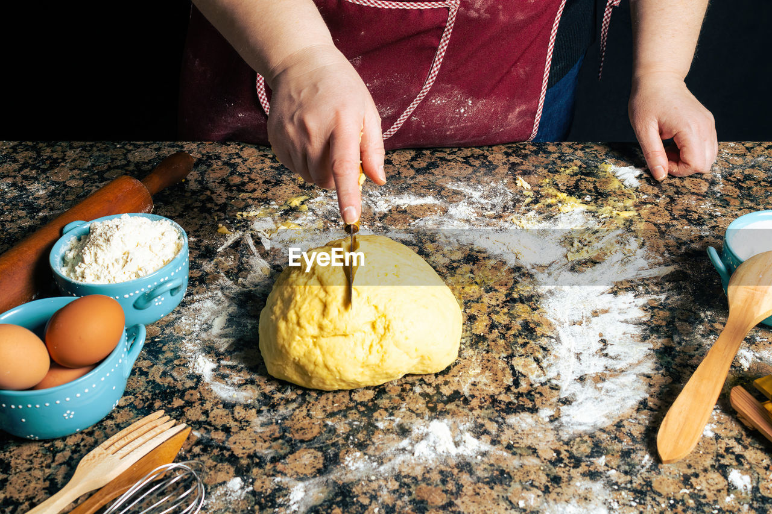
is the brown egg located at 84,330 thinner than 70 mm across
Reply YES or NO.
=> YES
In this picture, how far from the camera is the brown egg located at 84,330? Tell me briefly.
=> About 508 mm from the camera.
